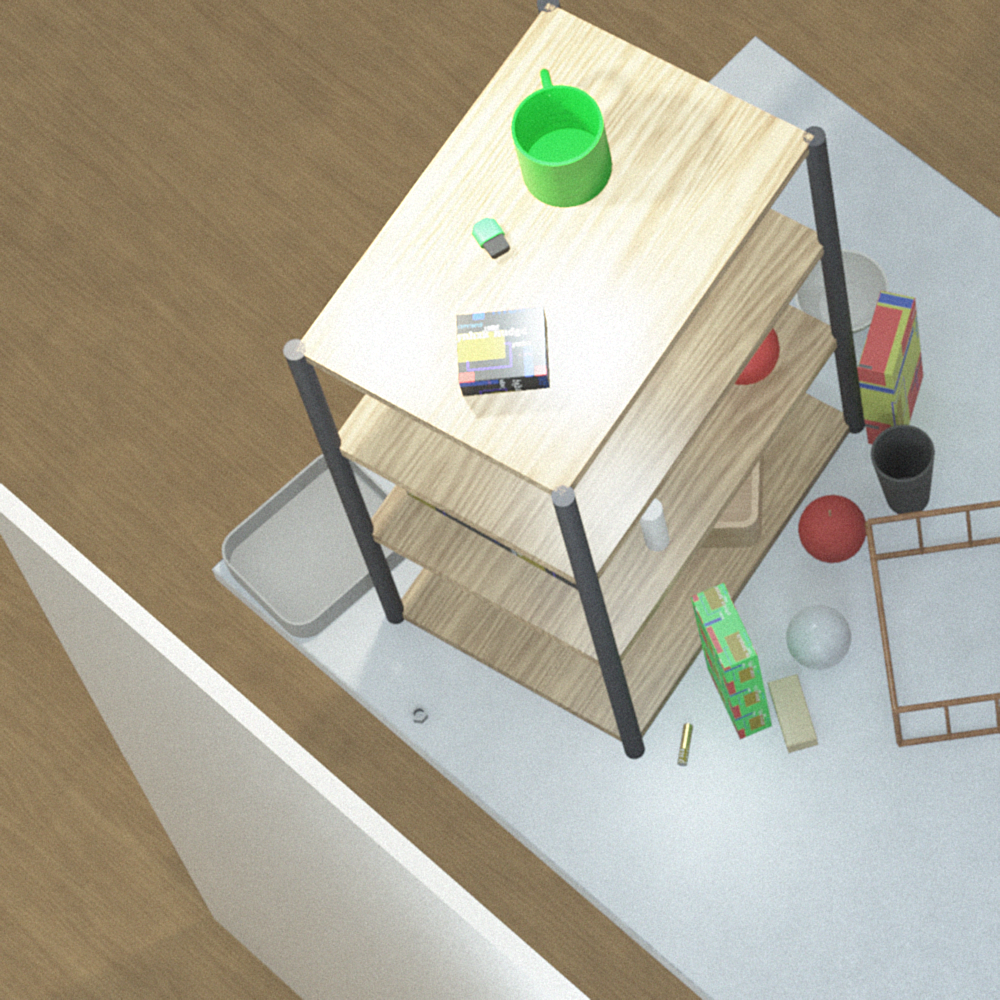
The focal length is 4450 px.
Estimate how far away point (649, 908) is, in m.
4.468
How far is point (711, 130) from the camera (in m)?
4.147
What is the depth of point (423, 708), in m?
4.586
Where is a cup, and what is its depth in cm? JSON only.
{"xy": [904, 467], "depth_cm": 461.4}
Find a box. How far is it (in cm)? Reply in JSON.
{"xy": [503, 351], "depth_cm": 404.4}
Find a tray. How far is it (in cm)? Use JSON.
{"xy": [305, 551], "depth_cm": 468.8}
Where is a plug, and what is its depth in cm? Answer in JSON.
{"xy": [490, 237], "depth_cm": 411.2}
